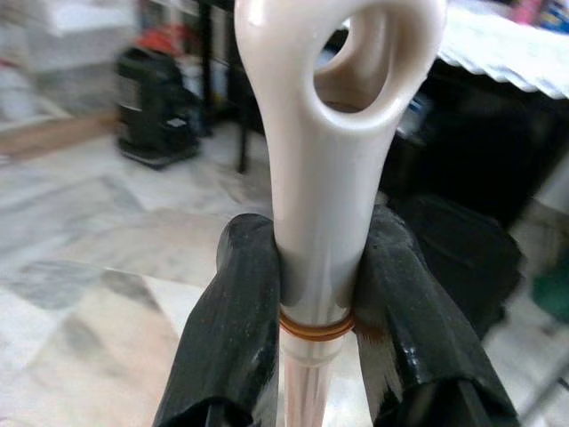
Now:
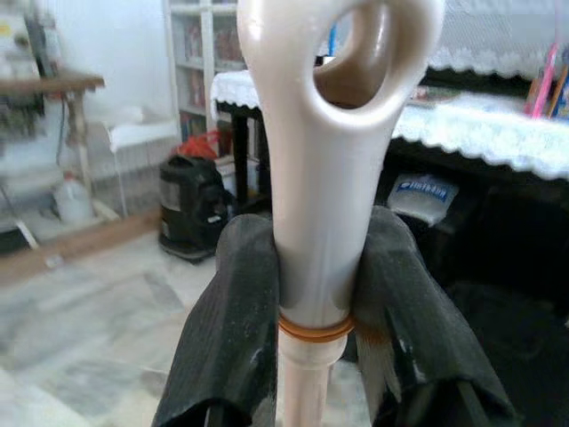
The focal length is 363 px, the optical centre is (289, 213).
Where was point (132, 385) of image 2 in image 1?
[93, 283]
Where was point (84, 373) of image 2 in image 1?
[42, 271]
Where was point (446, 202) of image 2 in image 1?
[421, 115]
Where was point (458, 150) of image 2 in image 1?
[439, 57]
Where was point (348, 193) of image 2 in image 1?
moved
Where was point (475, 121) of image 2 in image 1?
[461, 24]
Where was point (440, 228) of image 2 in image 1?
[411, 139]
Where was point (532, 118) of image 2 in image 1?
[520, 25]
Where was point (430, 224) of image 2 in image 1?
[402, 135]
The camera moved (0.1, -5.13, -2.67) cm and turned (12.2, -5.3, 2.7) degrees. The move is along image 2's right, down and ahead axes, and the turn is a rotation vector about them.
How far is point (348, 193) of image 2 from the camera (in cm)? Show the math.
Match in image 1: it moved, so can't triangulate
Depth ≈ 6.8 cm
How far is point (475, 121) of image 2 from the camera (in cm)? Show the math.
Match in image 1: (461, 24)
Lens distortion: small
With the camera's turn undone = (461, 24) rotated by (-12.2, 5.3, -2.7) degrees = (480, 99)
Parallax in y = 99 − 121 = -22 px
Pixels from centre = 99 − 213 = -114 px
Depth = (focal length × move down − pixels from centre × move ahead) ÷ parallax = (363 × (-5.13) − (-114) × (-2.67)) ÷ (-22) = (-1862.19 − 304.38) ÷ (-22) = -2166.57 ÷ (-22) = 98.5 cm
